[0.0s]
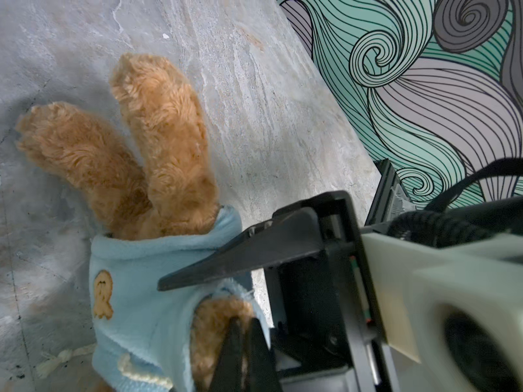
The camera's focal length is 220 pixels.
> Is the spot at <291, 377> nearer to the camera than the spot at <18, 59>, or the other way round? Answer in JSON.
{"value": "spot at <291, 377>"}
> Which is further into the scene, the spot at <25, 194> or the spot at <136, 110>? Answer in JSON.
{"value": "spot at <25, 194>"}
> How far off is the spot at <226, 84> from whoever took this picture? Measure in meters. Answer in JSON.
{"value_m": 0.338}
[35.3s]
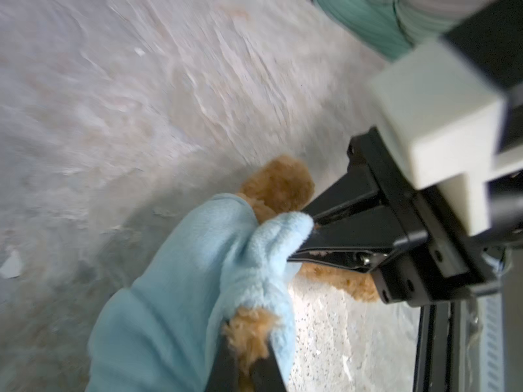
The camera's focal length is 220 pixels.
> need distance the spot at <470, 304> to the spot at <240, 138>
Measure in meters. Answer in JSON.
{"value_m": 0.368}
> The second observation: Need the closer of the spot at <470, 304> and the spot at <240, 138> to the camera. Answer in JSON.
{"value": "spot at <240, 138>"}
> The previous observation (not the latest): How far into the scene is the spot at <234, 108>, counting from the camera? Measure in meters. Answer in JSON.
{"value_m": 0.337}
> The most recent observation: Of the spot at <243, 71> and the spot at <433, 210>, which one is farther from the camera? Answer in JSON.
{"value": "spot at <243, 71>"}
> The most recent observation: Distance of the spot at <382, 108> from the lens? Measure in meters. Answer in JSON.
{"value_m": 0.073}
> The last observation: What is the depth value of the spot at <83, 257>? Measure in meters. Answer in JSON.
{"value_m": 0.176}
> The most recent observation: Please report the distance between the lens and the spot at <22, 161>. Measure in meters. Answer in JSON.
{"value_m": 0.180}
